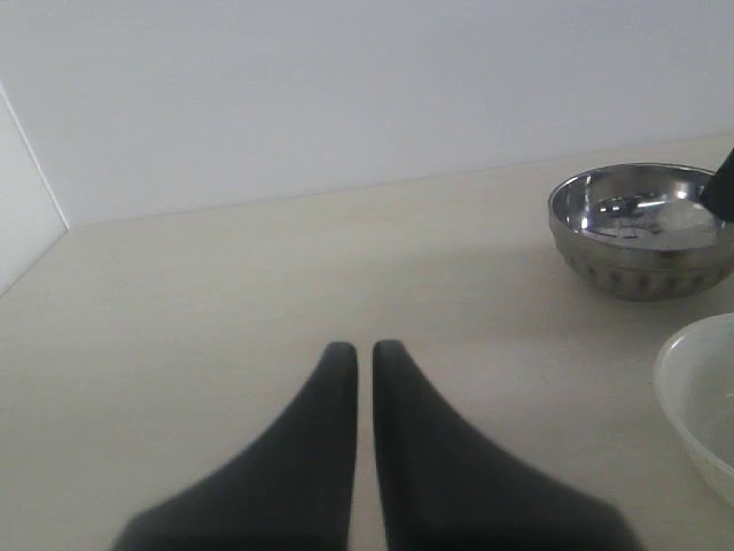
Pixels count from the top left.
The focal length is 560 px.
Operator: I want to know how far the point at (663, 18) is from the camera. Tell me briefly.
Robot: Maybe 0.604m.
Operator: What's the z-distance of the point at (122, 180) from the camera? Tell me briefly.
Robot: Depth: 0.714m.
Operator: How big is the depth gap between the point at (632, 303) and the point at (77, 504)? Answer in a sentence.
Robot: My estimate is 0.075m.
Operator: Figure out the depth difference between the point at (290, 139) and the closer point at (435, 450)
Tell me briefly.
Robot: Estimated 0.608m.
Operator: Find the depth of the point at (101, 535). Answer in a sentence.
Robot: It's roughly 0.329m from the lens.
